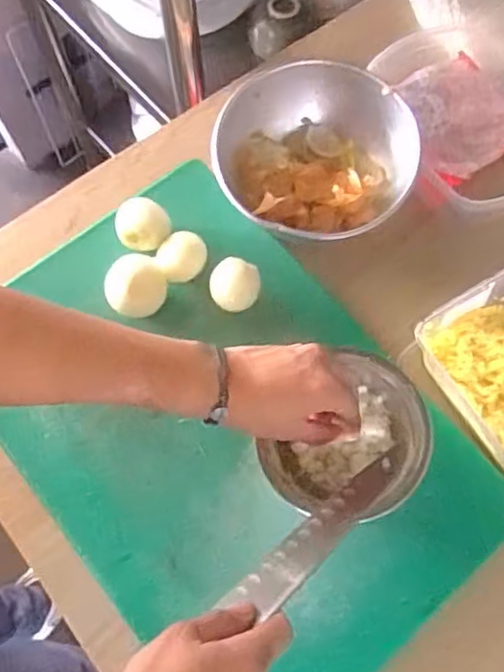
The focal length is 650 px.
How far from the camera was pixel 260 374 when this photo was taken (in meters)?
0.440

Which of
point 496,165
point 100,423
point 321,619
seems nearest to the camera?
point 321,619

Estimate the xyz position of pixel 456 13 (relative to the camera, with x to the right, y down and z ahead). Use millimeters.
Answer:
(222, -349, 695)

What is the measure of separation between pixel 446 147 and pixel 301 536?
39.5 cm

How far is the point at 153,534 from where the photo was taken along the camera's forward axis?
0.521 metres

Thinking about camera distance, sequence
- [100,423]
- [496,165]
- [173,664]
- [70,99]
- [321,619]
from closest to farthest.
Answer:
1. [173,664]
2. [321,619]
3. [100,423]
4. [496,165]
5. [70,99]

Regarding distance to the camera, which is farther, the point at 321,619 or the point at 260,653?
the point at 321,619

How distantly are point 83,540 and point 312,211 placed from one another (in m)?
0.337

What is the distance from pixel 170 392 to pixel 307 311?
22.2 centimetres

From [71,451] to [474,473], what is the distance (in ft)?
1.078

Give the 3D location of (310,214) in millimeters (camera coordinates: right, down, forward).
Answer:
(54, -111, 593)

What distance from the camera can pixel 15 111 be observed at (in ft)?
4.535

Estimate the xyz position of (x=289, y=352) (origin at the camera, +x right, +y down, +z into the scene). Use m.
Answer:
(0.026, 0.012, 0.451)

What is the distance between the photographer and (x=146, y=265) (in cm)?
55.2

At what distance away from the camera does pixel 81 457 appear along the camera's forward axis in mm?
539

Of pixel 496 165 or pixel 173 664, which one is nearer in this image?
pixel 173 664

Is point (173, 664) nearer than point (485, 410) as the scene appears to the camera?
Yes

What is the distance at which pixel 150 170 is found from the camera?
2.217ft

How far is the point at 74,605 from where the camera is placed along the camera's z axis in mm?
523

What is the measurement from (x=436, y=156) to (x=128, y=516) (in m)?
0.424

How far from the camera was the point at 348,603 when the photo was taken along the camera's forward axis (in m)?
0.499

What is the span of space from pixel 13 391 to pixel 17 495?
0.196 metres

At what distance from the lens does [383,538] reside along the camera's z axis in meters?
0.512
